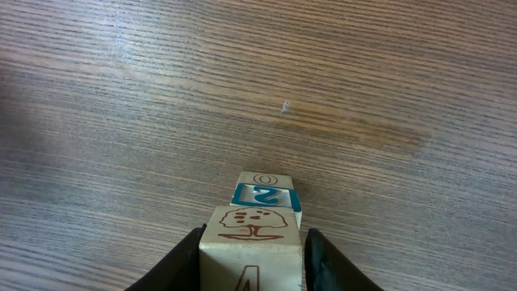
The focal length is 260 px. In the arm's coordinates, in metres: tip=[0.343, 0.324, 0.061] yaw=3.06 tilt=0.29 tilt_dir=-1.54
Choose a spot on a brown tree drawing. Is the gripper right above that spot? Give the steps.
Brown tree drawing: at (255, 218)
Spot straight below the gripper: (255, 240)
Offset right in the image ≈ -0.001 m
Offset up in the image ≈ 0.008 m
Image right, in the arm's axes = (cos(yaw), sin(yaw)) = (cos(3.06), sin(3.06)) = (-0.997, 0.082)
Image up, in the arm's axes = (-sin(yaw), cos(yaw)) = (-0.082, -0.997)
Move = offset right × image right + offset up × image up = -0.001 × (-0.997, 0.082) + 0.008 × (-0.082, -0.997) = (0.000, -0.008) m
New position = tip + move = (0.343, 0.324) + (0.000, -0.008) = (0.343, 0.316) m
Length of the move = √(0.000² + (-0.008)²) = 0.008 m
Lined up (within 0.02 m)? 0.008 < 0.02, so yes
